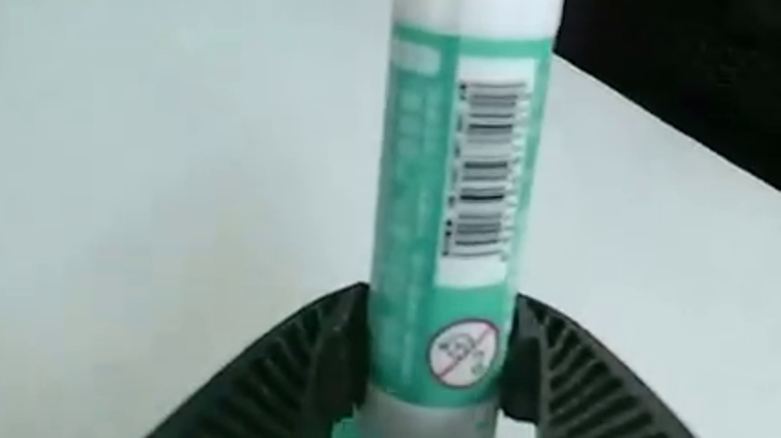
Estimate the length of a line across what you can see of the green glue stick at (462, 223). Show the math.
Actual size ≈ 2.1 cm
Edges: (376, 213), (522, 230)
Size in pixels = √((522 − 376)² + (230 − 213)²) = 147 px
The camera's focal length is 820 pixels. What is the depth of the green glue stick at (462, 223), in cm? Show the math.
Distance = focal length × actual size / size in pixels = 820 × 2.1 / 147 = 11.7 cm
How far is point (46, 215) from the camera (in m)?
0.341
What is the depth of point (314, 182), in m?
0.366
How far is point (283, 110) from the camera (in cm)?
38.4
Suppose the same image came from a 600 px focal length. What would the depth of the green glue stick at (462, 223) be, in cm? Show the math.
Distance = focal length × actual size / size in pixels = 600 × 2.1 / 147 = 8.6 cm
